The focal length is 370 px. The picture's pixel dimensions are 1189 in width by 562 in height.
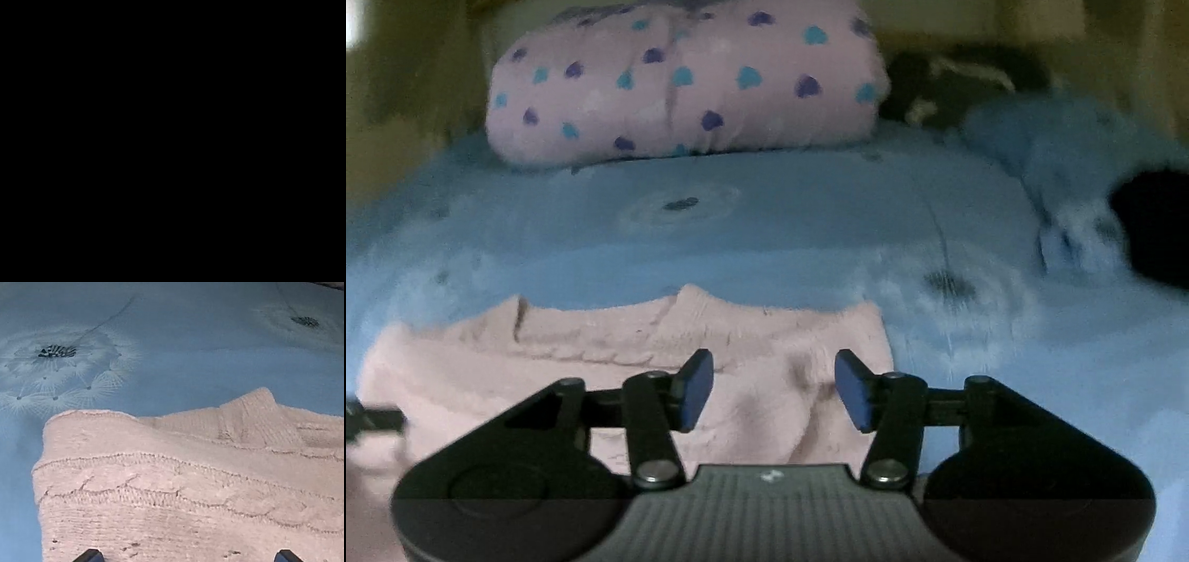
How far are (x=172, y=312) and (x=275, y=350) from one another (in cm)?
15.9

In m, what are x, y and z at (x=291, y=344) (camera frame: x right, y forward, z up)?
(0.149, 0.441, 0.101)

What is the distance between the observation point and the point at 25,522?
201mm

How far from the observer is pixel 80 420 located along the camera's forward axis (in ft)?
0.734

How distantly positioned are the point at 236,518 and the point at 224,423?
118 mm

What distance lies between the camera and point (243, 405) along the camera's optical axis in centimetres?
28.6

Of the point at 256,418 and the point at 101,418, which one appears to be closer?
the point at 101,418

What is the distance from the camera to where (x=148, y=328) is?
434 millimetres

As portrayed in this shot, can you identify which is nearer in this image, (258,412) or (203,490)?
(203,490)

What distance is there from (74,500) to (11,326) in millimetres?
344

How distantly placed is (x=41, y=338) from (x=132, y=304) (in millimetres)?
152

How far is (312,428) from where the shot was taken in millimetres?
286

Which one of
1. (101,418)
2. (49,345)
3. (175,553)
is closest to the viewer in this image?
(175,553)

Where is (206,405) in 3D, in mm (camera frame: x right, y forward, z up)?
(28, 307, 14)

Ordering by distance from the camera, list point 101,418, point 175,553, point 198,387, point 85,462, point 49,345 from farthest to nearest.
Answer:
point 49,345 → point 198,387 → point 101,418 → point 85,462 → point 175,553

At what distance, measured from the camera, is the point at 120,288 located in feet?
1.811

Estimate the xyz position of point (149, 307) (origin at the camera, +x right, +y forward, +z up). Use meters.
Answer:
(-0.032, 0.495, 0.161)

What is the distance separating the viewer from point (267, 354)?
1.274 ft

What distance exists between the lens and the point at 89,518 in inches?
6.45

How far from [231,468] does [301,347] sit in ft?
1.004

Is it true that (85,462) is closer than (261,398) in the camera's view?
Yes

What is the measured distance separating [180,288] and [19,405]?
0.374 m

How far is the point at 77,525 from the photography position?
0.534ft
